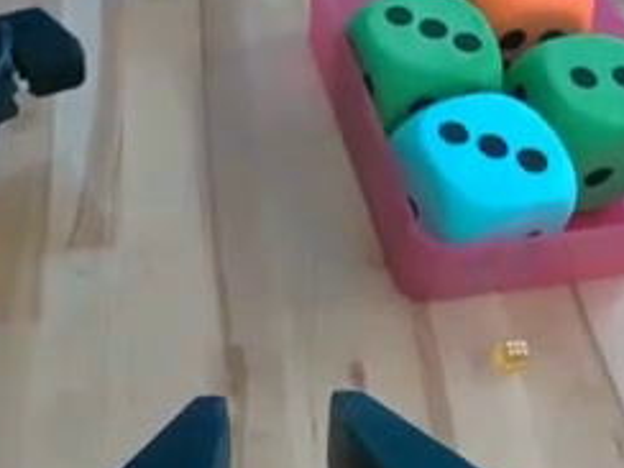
<question>the teal die @ (489, 175) how wide</question>
<answer>Approx. 8.5 centimeters</answer>
<question>How far does the teal die @ (489, 175) lie from the point of view of this shot?</question>
<answer>Approx. 42.9 centimeters</answer>
<question>If I'm looking through this camera, how far away is the green die @ (586, 78)?</question>
<answer>Approx. 47.6 centimeters</answer>
<question>The teal die @ (489, 175) and the green die @ (586, 78): distance?</question>
<answer>Approx. 10.6 centimeters</answer>
